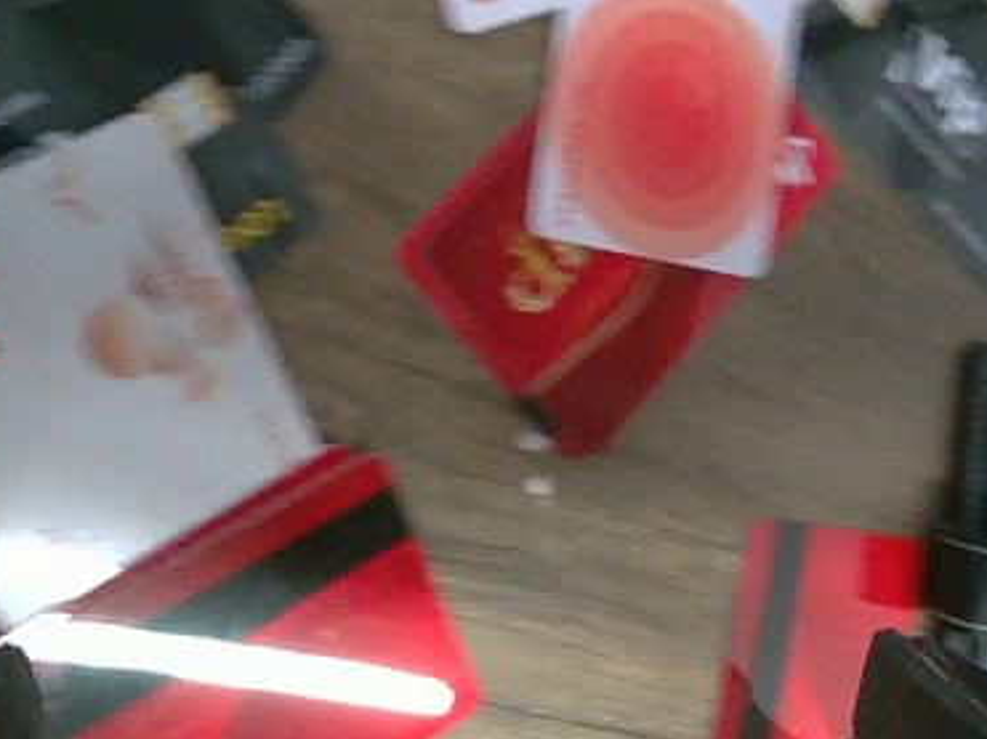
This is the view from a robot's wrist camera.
[request] which way to slide the white card at x=46, y=341 so it lines up with the gripper, left or right in the photo?
[reply] Right.
[request] I need the dark Vip card at x=921, y=75 at the white card at x=46, y=341. Do I move it left or right in the picture?
[reply] Left.
[request] With respect to the camera, is the white card at x=46, y=341 moved farther or closer when it's brought to the dark Vip card at x=921, y=75?
[reply] Farther.
[request] Assuming the dark Vip card at x=921, y=75 stays put, should the white card at x=46, y=341 be carried down or up in the picture to reach it?
[reply] Up.
